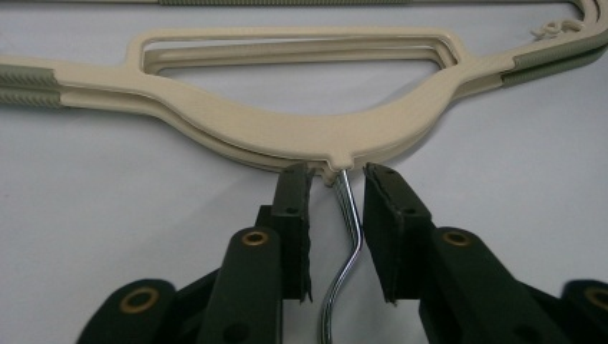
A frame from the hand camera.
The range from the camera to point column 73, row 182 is 11.3 cm.
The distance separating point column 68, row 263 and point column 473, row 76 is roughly 18.3 cm.
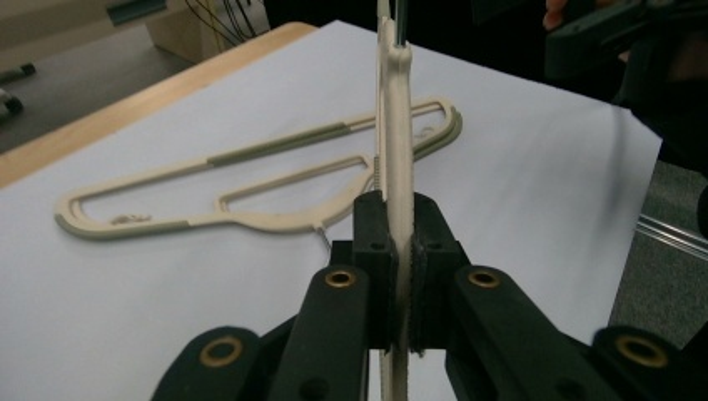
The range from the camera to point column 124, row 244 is 30.2 cm.
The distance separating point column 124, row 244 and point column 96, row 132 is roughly 21.9 cm.
